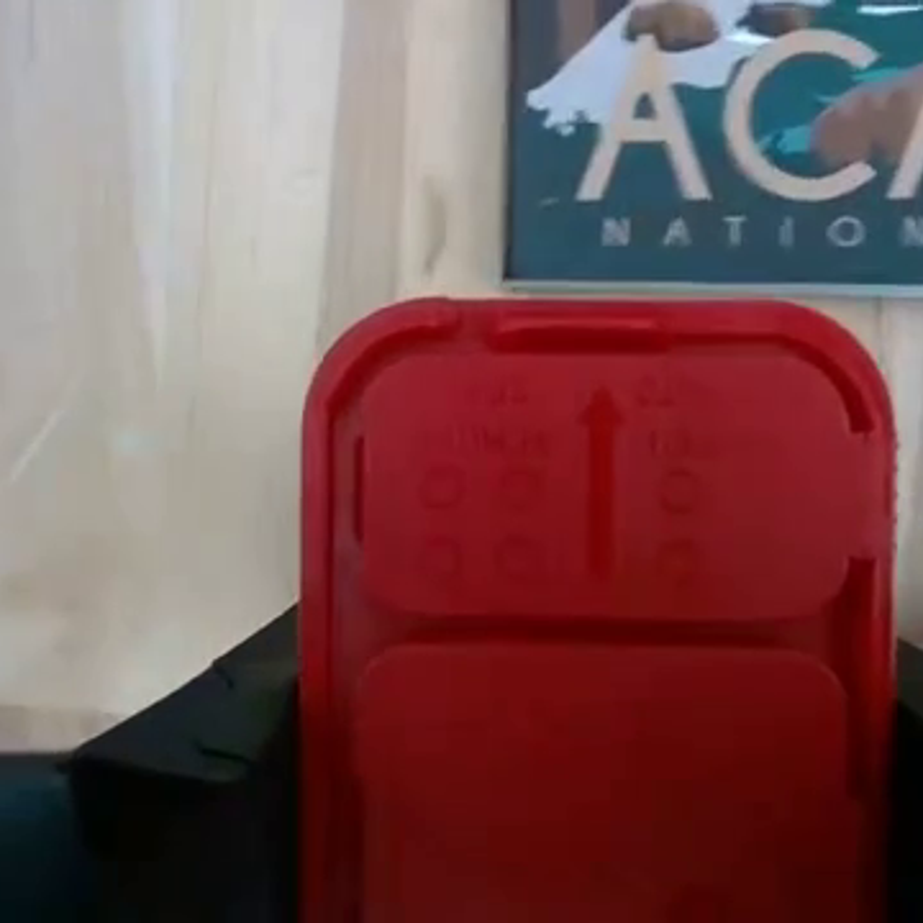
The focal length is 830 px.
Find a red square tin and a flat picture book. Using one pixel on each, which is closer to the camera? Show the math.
Red square tin: pixel (601, 603), depth ≈ 6.8 cm
Flat picture book: pixel (885, 129), depth ≈ 13.7 cm
Compare the depths: 6.8 < 13.7
Answer: red square tin
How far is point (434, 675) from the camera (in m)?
0.07
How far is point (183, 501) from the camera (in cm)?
15.3
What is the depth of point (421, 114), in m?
0.15
